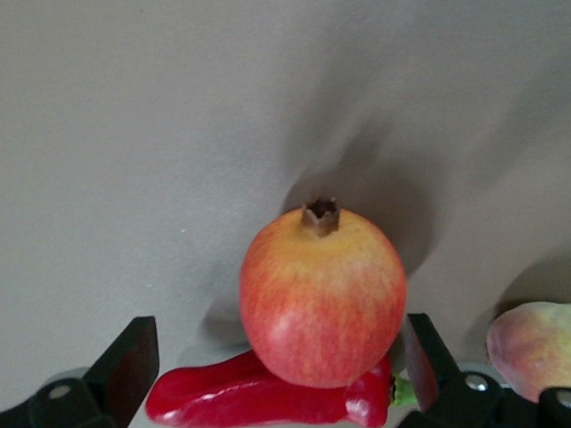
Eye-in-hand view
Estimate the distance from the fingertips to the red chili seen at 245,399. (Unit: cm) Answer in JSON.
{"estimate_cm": 7.5}
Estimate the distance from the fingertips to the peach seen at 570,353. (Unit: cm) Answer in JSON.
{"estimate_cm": 12.7}
